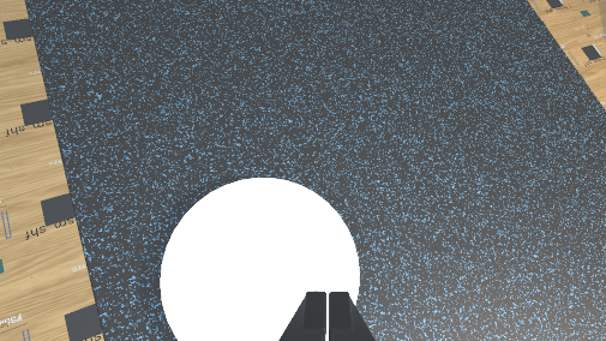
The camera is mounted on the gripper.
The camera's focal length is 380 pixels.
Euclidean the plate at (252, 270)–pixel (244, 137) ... 16.8 cm
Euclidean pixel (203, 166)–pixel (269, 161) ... 8.1 cm
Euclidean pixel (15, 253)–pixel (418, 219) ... 107.4 cm
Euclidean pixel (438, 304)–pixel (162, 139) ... 39.1 cm
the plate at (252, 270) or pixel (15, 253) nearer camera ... the plate at (252, 270)
